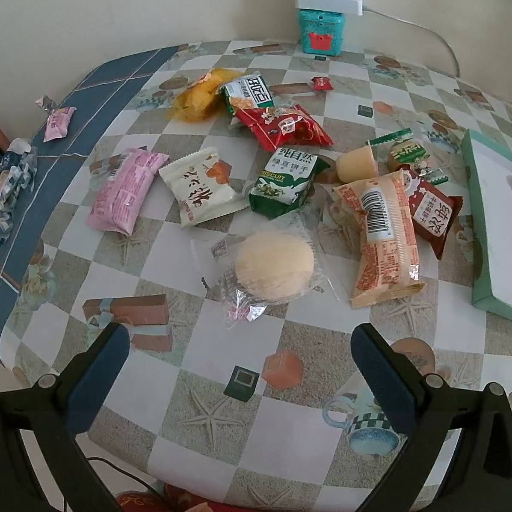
Which of the two gets the smaller horizontal pixel coordinate, the small pink candy located at x=58, y=123 or the white pack located at x=203, y=187? The small pink candy.
Would sliding the orange barcode pack located at x=383, y=238 a little rightward in the image bring it nearer to the small pink candy located at x=58, y=123? No.
To close the gap between the green biscuit pack located at x=285, y=187 and the white pack located at x=203, y=187 by moving only the white pack located at x=203, y=187, which way should the arm slide it in the image, left or right? Right.
If a fog effect that thickens with distance were added to this image, which of the small pink candy located at x=58, y=123 or the orange barcode pack located at x=383, y=238 would stay more clearly visible? The orange barcode pack.
